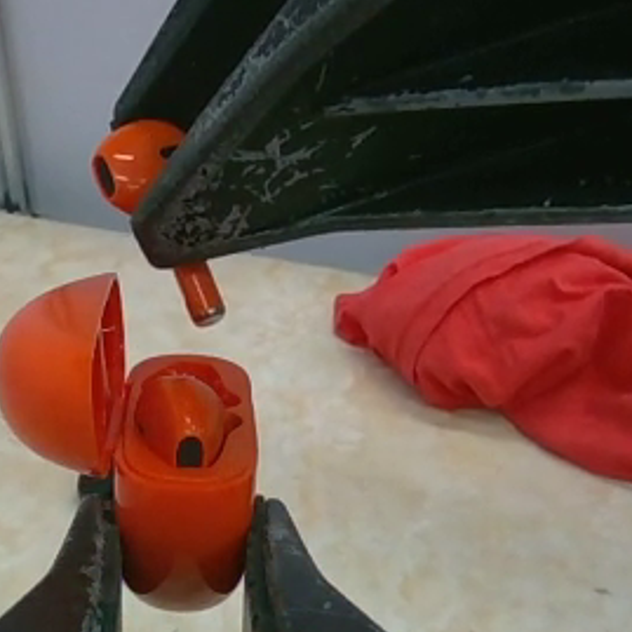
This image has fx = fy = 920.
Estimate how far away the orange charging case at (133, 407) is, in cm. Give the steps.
True size: about 4.8 cm
Edges: (47, 292), (244, 555)
Apparent size = sqrt((244 - 47)^2 + (555 - 292)^2) = 329 px
Distance = focal length * true size / apparent size = 920 * 4.8 / 329 = 13.4 cm
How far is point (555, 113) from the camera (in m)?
0.13
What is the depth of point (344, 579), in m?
0.48
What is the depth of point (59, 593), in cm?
10.5
